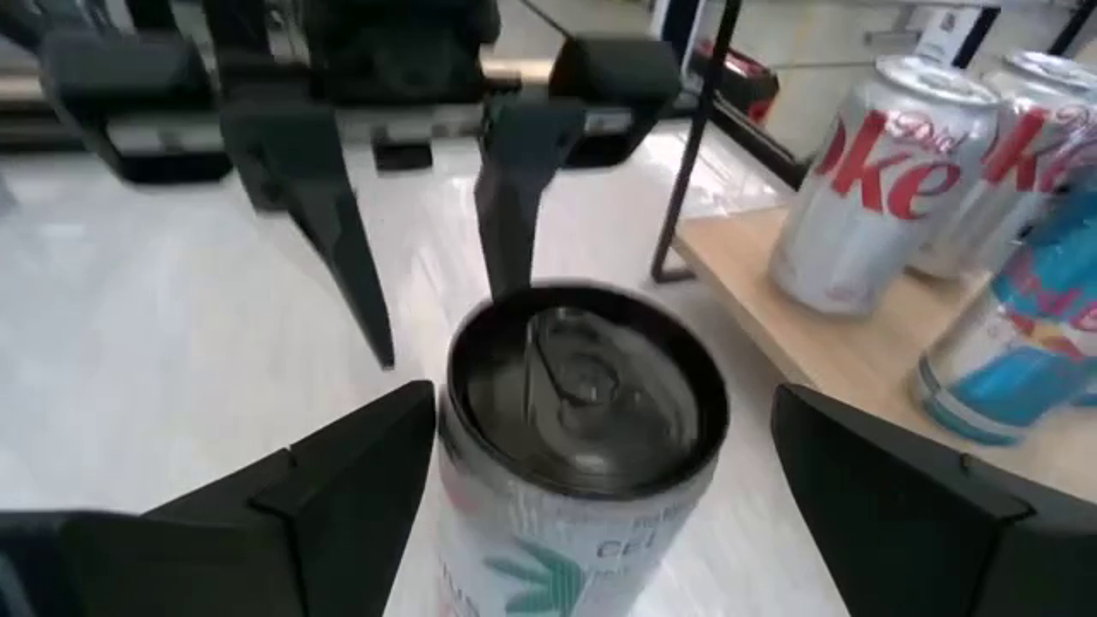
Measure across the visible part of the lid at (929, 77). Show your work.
Actual size ≈ 5.3 cm
Edges: (876, 63), (998, 97)
Apparent size = √((998 - 876)² + (97 - 63)²) = 127 px
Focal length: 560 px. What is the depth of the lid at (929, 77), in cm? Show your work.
Depth = focal length × actual size / apparent size = 560 × 5.3 / 127 = 23.4 cm
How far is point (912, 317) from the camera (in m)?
0.319
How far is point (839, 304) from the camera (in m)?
0.298
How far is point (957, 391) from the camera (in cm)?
24.9
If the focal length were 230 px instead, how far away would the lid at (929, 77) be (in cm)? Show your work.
Depth = focal length × actual size / apparent size = 230 × 5.3 / 127 = 9.6 cm
